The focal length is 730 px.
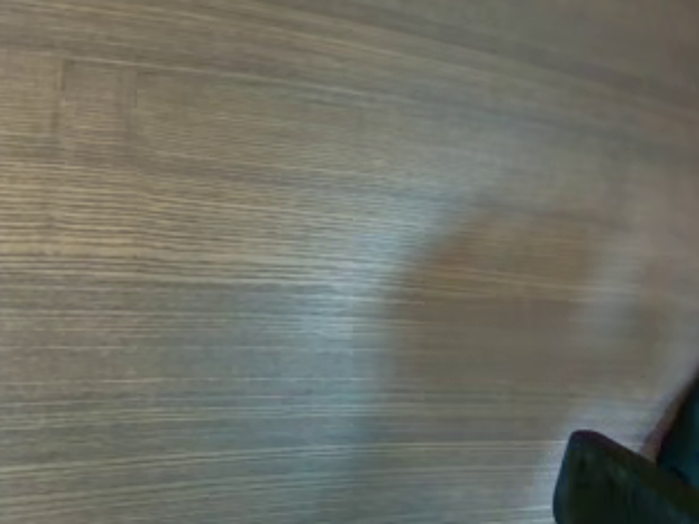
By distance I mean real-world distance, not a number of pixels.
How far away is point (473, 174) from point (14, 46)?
0.271 m

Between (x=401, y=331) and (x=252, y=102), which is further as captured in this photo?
(x=401, y=331)

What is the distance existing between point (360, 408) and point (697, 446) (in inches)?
10.04

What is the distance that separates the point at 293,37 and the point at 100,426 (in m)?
0.226

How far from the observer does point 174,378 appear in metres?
0.335

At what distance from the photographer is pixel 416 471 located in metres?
0.407

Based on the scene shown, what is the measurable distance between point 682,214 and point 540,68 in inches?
6.00

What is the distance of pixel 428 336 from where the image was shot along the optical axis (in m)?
0.421

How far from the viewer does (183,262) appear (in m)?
0.344

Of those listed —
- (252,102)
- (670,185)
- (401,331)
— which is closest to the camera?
(252,102)

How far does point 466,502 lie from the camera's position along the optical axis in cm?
42.3

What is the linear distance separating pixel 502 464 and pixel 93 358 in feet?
0.797

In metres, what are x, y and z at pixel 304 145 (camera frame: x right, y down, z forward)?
(-0.025, -0.062, 0.389)

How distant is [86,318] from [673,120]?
0.446 metres

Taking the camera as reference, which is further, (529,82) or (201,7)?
(529,82)

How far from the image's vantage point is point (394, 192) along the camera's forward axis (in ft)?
1.377

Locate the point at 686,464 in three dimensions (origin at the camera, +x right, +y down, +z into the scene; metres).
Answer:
(0.208, 0.126, 0.516)

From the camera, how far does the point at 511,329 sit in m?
0.456

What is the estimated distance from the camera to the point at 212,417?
1.130 ft

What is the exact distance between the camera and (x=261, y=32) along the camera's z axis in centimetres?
38.2

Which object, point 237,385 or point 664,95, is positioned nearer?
point 237,385

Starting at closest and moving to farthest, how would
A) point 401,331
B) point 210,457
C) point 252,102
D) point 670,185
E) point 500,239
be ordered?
point 210,457 < point 252,102 < point 401,331 < point 500,239 < point 670,185

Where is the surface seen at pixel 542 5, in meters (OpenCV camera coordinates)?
(0.127, -0.172, 0.507)
